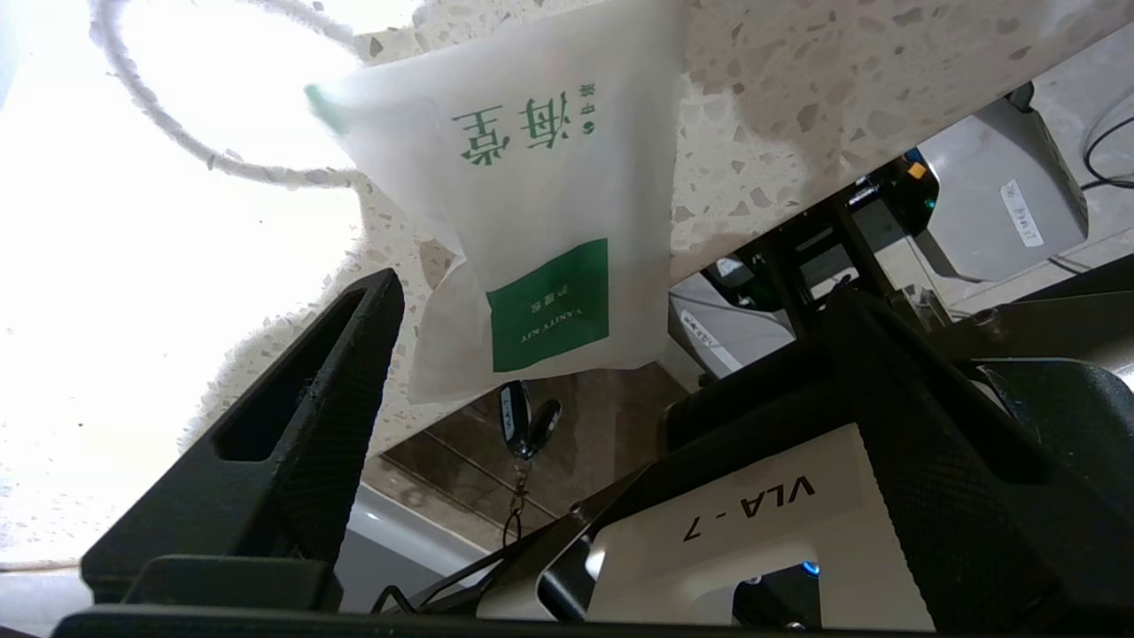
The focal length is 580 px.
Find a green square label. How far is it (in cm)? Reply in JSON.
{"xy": [553, 304], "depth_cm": 12.7}
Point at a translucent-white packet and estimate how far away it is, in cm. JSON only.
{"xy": [509, 131], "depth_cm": 10.0}
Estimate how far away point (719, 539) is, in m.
0.23
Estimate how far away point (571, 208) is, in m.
0.12
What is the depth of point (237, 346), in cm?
16.7
